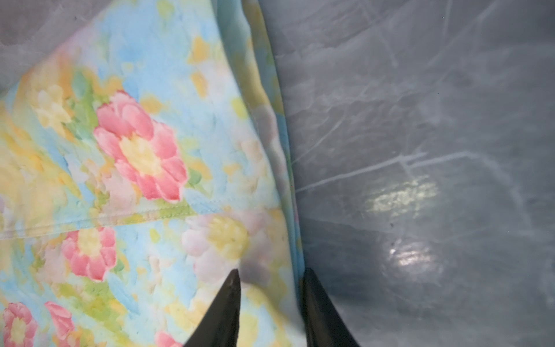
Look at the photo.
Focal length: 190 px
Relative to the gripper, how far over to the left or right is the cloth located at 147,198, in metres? The arm's lateral step to align the jaws with the cloth located at 147,198 is 0.068 metres left.
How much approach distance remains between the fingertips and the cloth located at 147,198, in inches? The gripper's remaining advance to be level with the cloth located at 147,198 is 1.1 inches.
